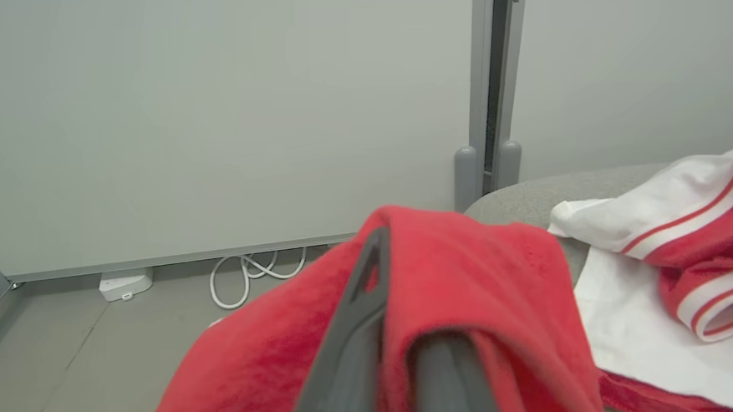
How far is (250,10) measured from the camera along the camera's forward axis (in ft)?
1.879

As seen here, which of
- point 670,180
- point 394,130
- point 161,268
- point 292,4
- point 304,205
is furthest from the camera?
point 161,268

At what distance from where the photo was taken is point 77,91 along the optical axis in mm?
631

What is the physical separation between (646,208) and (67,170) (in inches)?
32.33

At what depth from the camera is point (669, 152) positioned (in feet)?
2.334

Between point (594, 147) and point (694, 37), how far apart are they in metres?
0.222

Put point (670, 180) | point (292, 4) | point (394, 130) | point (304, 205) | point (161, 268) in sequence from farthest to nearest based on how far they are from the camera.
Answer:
1. point (161, 268)
2. point (304, 205)
3. point (394, 130)
4. point (292, 4)
5. point (670, 180)

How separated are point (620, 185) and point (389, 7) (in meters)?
0.386

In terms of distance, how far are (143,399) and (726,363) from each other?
765 mm

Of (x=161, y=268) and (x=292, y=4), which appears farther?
(x=161, y=268)

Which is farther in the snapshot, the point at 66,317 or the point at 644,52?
the point at 66,317

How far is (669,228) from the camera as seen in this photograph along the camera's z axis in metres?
0.240

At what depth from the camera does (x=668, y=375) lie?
0.677ft

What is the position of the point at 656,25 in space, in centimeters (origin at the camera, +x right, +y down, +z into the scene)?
(43.6, -27.4, 57.8)

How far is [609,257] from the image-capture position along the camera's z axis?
0.952 ft

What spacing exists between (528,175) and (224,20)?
0.562m

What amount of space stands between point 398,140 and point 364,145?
0.057 meters

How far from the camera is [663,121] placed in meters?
0.675

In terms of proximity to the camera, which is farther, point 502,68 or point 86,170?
point 86,170

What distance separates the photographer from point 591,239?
295 millimetres

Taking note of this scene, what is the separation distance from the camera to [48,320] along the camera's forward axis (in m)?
0.844

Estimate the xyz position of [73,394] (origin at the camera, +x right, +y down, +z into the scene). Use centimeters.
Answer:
(-49.1, 31.6, 69.6)

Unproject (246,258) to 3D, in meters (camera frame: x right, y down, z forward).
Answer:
(-0.254, 0.113, 0.891)
